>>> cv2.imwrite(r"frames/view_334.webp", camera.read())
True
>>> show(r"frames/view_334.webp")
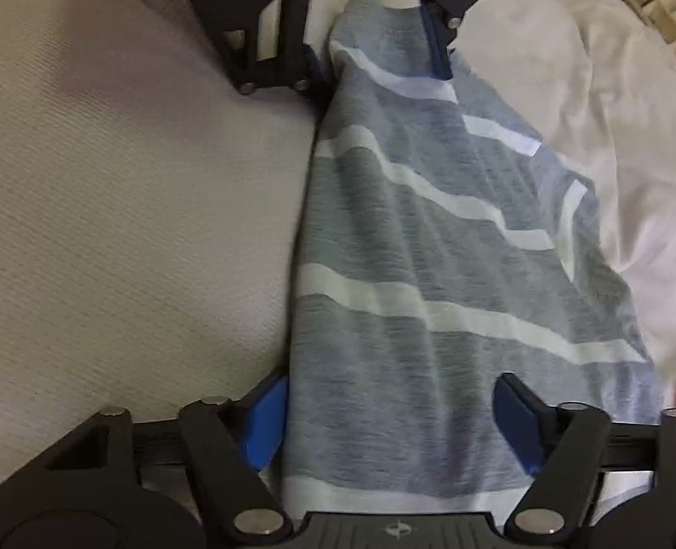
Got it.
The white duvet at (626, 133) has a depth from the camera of 447 millimetres.
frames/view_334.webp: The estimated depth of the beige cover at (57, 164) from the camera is 112 millimetres.
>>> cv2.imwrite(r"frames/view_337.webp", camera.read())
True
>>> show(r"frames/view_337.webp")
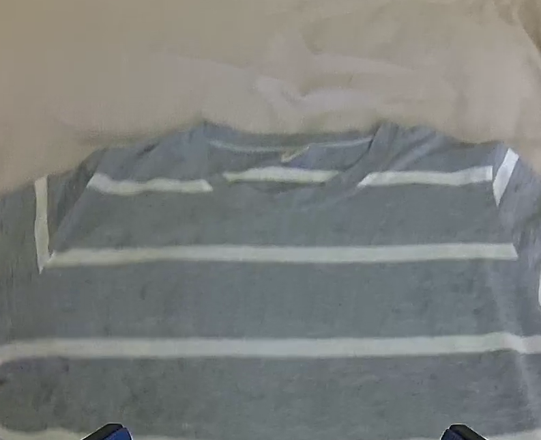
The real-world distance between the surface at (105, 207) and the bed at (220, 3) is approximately 350 millimetres.
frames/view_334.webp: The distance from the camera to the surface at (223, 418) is 95 millimetres.
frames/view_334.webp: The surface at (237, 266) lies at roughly 138 millimetres from the camera.
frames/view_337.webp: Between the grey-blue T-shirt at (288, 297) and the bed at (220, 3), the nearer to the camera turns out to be the grey-blue T-shirt.
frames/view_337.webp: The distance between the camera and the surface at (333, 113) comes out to 487 millimetres.
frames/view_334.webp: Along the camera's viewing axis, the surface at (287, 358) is 142 millimetres out.
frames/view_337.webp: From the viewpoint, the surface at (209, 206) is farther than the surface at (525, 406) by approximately 116 millimetres.
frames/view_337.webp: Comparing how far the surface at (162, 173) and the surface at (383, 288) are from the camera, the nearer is the surface at (383, 288).
